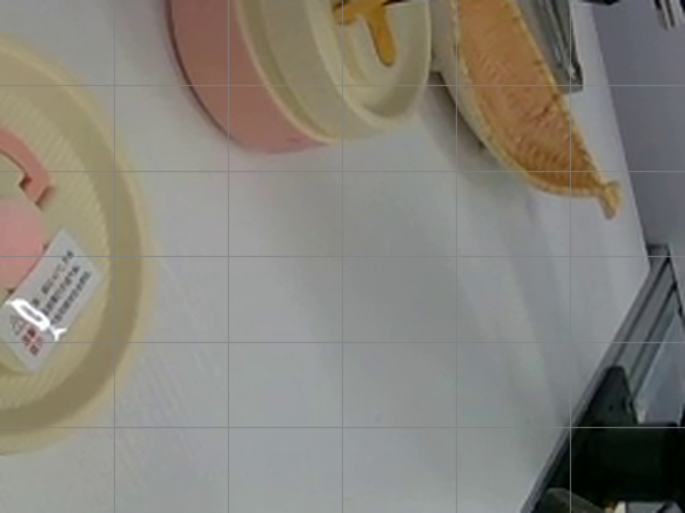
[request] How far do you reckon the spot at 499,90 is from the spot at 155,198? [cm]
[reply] 31.5
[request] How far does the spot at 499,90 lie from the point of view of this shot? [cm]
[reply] 65.6
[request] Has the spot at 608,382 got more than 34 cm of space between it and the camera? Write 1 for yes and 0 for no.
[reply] 1
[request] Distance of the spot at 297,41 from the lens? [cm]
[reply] 40.6
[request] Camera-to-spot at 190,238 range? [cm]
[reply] 42.3
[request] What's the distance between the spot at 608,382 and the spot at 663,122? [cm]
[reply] 26.8
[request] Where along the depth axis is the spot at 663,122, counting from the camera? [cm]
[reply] 95.7
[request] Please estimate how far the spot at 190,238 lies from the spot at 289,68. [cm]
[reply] 8.2
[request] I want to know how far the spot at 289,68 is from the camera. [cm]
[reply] 41.1
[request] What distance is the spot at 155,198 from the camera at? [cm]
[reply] 40.8
